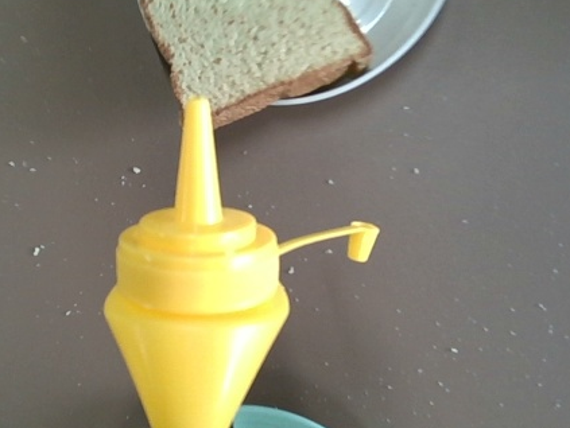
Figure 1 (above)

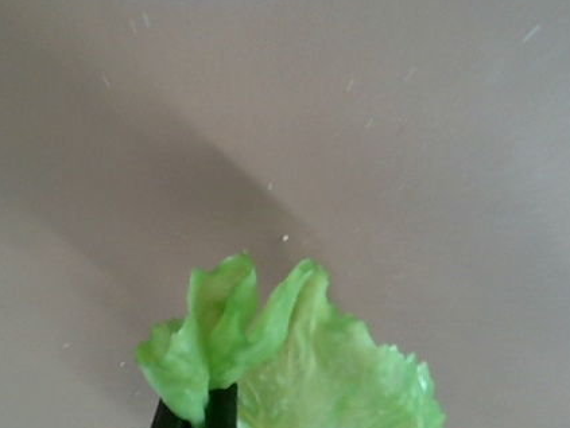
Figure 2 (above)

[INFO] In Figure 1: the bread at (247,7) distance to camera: 12 in
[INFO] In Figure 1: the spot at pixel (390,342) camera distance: 13 in
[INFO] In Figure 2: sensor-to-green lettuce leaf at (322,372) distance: 6 in
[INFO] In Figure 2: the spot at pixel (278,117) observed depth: 7 in
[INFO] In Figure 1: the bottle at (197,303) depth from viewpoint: 4 in
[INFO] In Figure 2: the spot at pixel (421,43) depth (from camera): 7 in
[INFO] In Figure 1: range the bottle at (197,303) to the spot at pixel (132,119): 11 in
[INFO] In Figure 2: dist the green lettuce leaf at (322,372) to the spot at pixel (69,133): 5 in
